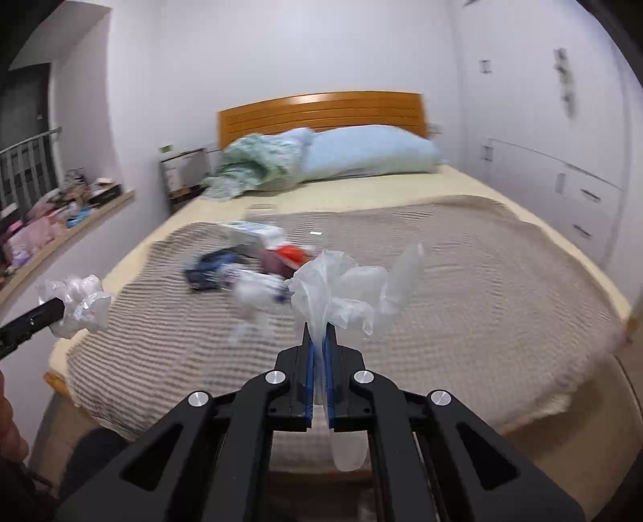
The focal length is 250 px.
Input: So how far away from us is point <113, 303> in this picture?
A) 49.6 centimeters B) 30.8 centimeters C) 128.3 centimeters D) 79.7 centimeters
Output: A) 49.6 centimeters
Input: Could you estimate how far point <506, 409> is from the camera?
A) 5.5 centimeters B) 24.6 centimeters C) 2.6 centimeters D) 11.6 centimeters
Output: B) 24.6 centimeters
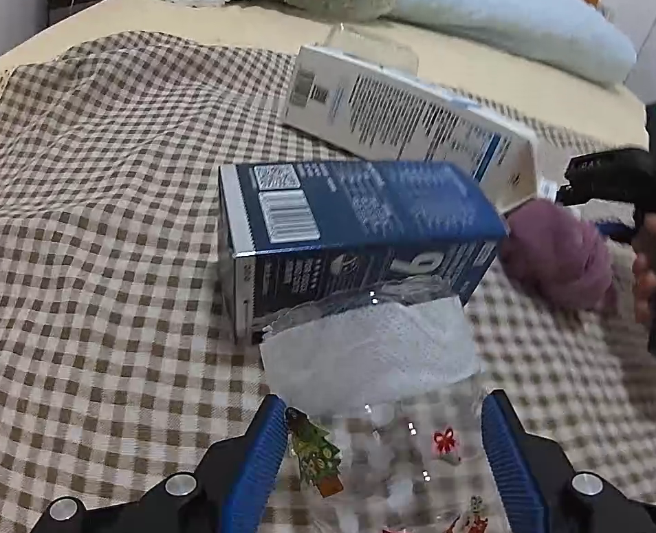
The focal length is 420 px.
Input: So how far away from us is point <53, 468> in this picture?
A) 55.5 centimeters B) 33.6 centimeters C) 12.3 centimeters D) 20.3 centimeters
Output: C) 12.3 centimeters
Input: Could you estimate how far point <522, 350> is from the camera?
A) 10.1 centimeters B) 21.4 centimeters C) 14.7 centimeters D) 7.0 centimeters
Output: B) 21.4 centimeters
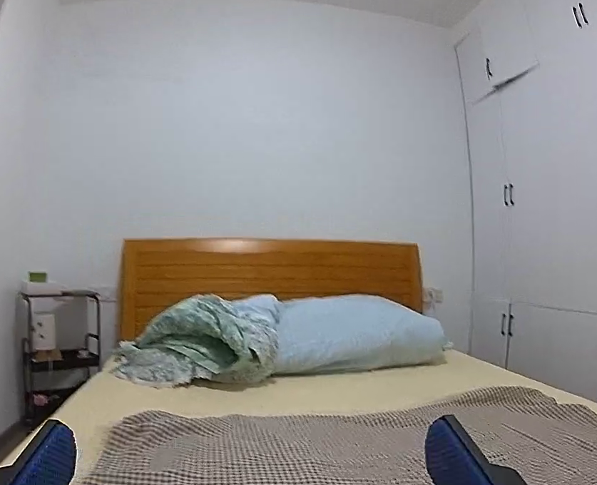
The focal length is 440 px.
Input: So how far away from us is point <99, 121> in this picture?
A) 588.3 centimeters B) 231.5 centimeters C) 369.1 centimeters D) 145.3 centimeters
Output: B) 231.5 centimeters
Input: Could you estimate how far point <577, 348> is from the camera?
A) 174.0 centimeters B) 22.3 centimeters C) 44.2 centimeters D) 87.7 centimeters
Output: A) 174.0 centimeters
